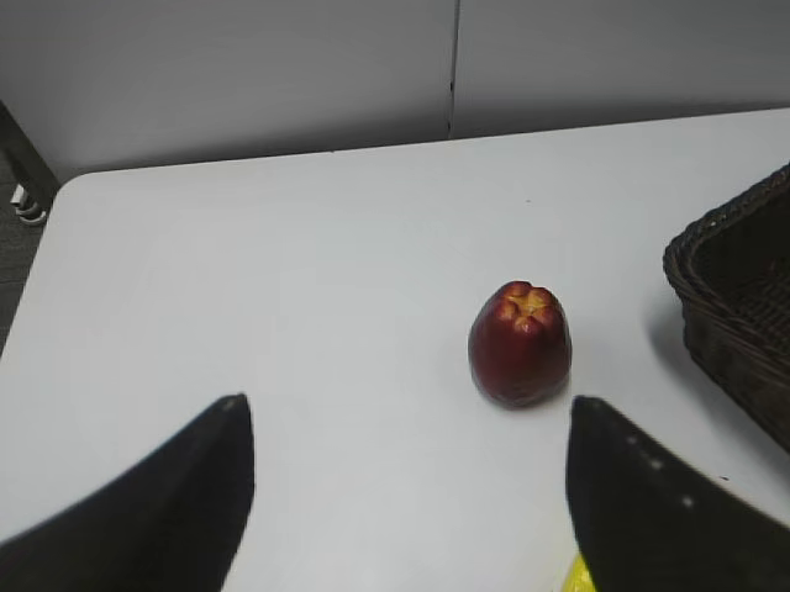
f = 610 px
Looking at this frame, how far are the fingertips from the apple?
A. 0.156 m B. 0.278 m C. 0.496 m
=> B. 0.278 m
